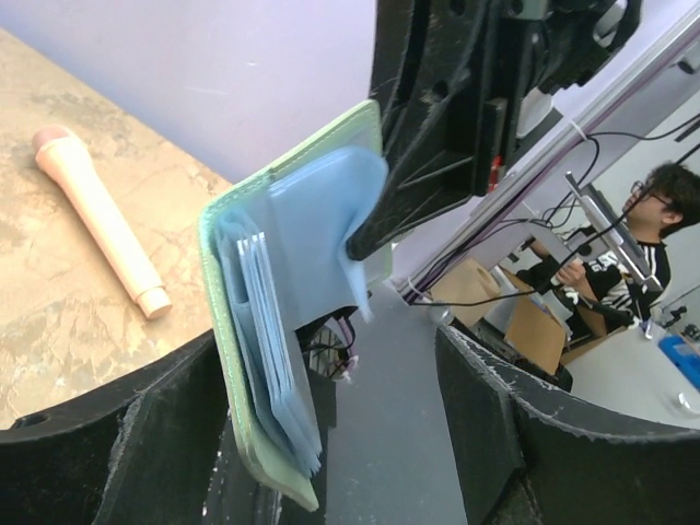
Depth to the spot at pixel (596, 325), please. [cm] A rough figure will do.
152 cm
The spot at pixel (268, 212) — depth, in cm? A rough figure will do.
14 cm
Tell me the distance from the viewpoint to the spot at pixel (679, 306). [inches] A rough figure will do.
103 in
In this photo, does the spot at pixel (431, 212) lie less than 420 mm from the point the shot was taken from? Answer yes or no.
Yes
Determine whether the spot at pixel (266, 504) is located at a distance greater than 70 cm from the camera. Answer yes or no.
No
